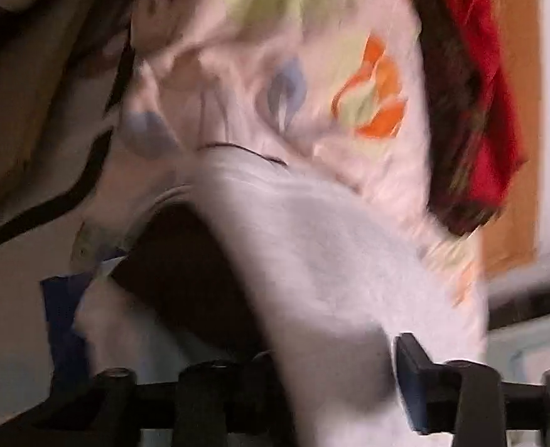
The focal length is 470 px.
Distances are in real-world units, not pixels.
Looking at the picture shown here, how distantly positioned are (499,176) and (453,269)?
9.37 inches

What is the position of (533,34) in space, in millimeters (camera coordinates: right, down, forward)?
(531, -408, 826)

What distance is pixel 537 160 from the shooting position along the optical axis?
1191 millimetres

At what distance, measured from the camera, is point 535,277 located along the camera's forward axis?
225.1 centimetres

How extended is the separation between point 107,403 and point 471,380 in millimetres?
76

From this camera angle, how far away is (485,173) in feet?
2.00

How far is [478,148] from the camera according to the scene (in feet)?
1.90

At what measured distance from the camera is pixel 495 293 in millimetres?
2446

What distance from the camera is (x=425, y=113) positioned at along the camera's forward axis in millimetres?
551

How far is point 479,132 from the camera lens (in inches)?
22.62

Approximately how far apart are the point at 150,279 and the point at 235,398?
58 millimetres

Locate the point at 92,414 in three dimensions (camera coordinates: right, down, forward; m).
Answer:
(-0.039, 0.038, 0.086)

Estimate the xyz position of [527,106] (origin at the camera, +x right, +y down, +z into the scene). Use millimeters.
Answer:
(607, -293, 1004)

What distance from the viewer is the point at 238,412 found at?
0.296 feet

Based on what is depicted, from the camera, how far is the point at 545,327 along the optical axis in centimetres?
237.0
